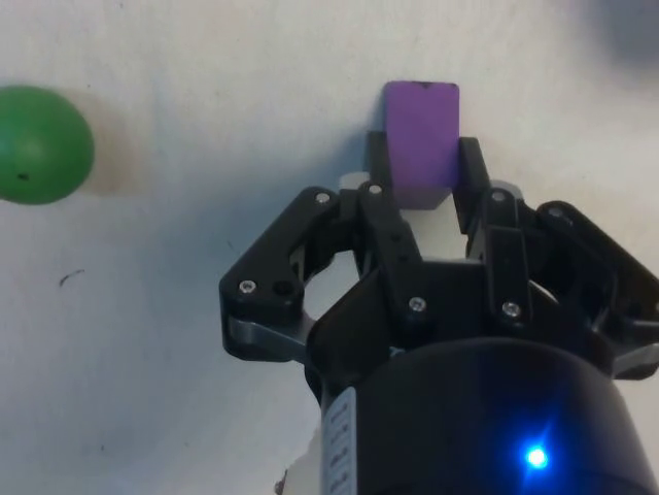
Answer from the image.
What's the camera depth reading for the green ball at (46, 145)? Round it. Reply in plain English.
Relative to the camera, the green ball at (46, 145) sits at a depth of 22cm.

